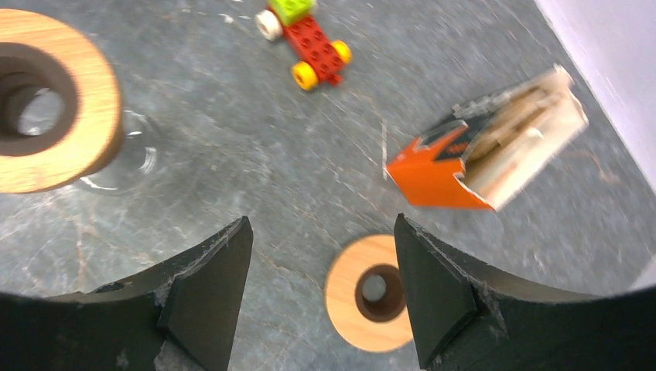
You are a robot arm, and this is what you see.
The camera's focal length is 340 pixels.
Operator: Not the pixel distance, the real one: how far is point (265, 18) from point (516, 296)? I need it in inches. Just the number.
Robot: 13.7
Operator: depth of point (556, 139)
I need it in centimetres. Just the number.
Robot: 28.8
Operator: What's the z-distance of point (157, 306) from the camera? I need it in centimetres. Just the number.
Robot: 6.7
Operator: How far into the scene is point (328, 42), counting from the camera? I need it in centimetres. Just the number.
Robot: 34.7
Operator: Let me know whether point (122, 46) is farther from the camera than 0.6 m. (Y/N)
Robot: N
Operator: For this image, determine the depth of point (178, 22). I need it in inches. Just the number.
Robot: 13.4
